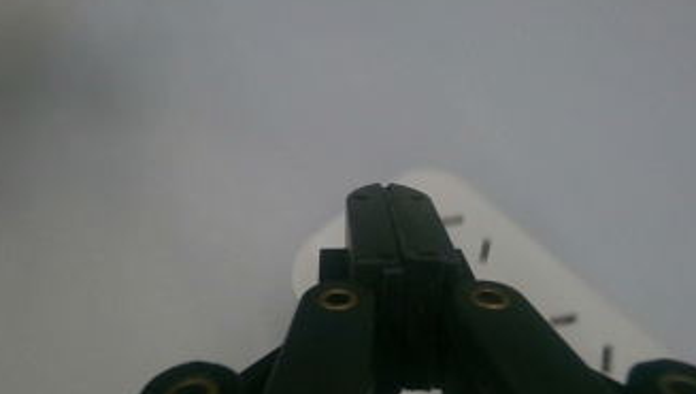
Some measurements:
Query: Range to the spot at pixel (264,120)? Tell me briefly.
Result: Maybe 0.217 m.
Query: Camera-to-spot at pixel (628,363) range? Tell me briefly.
Result: It's roughly 0.122 m from the lens.
Query: Is the spot at pixel (541,26) less than 0.6 m away from where the picture was taken? Reply YES or NO.
Result: YES
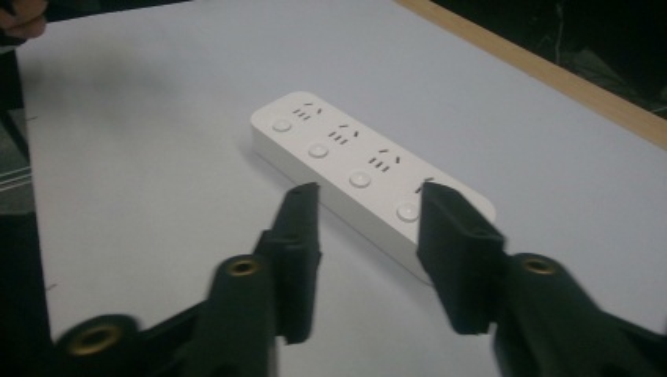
Query: Range to the spot at pixel (409,98)? Tell me briefly.
Result: Maybe 0.372 m.
Query: Camera-to-spot at pixel (191,264) range? Tell me briefly.
Result: It's roughly 0.228 m from the lens.
Query: Is the spot at pixel (222,90) less than 0.16 m away from where the picture was taken? Reply YES or NO.
Result: NO
